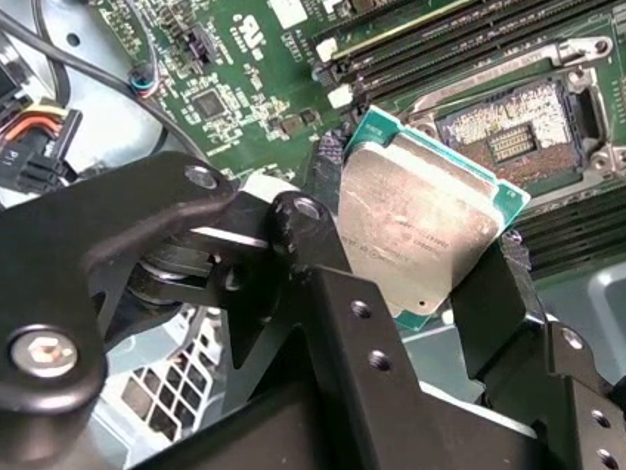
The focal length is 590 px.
Give me the range from the camera to the chip at (425, 215).
Answer:
Around 14.2 cm.
What is the distance between the camera and point (152, 393)?
Answer:
30.3 cm, roughly.
Camera distance of point (241, 77)?
Answer:
Depth: 26.5 cm.
Which has the lower depth value, point (327, 167) or point (279, 296)?
Answer:
Point (279, 296) is nearer.
Checking: how far is point (617, 345) from my camera right now?
Answer:
26.5 cm, roughly.
